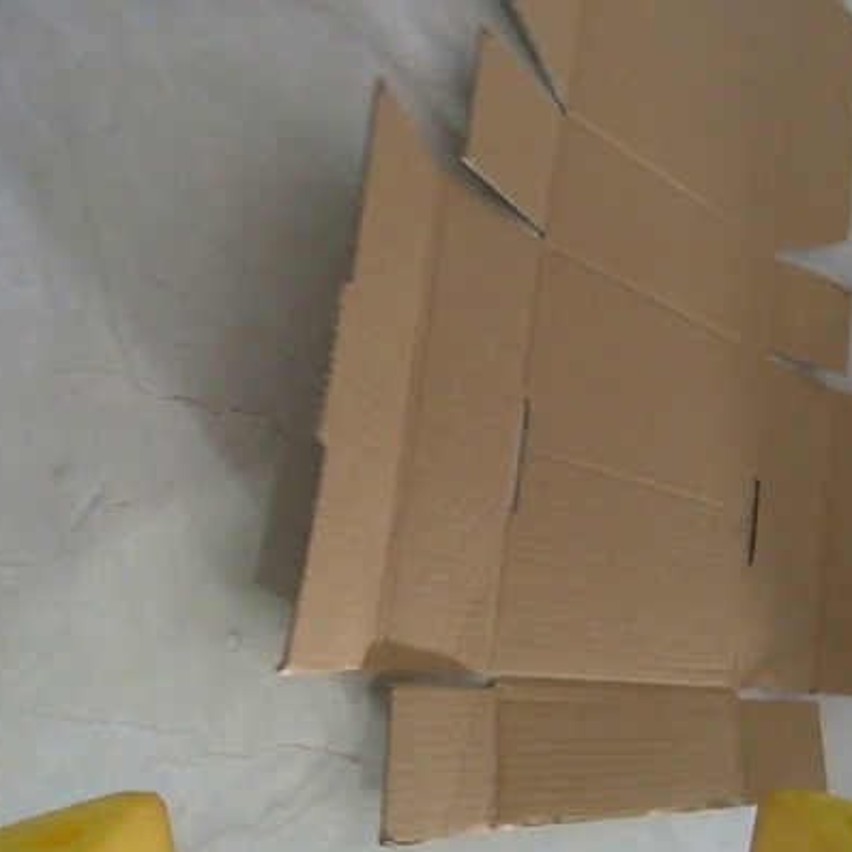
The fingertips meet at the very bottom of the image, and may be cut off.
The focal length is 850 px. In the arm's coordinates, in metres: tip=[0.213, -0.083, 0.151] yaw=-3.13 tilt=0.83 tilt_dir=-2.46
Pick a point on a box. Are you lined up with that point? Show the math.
Box: pixel (601, 503)
Spot straight below the gripper: (76, 680)
Offset right in the picture ≈ 0.184 m
Offset up in the picture ≈ 0.046 m
Picture right, in the arm's axes = (cos(yaw), sin(yaw)) = (cos(-3.13), sin(-3.13)) = (-1.000, -0.012)
Picture up, in the arm's axes = (-sin(yaw), cos(yaw)) = (0.012, -1.000)
Move = offset right * picture right + offset up * picture up = 0.184 * (-1.000, -0.012) + 0.046 * (0.012, -1.000) = (-0.183, -0.048) m
Goal = tip + move = (0.213, -0.083) + (-0.183, -0.048) = (0.030, -0.131) m
Distance to move = sqrt((-0.183)^2 + (-0.048)^2) = 0.189 m
Lined up (within 0.02 m)? 0.189 >= 0.02, so no
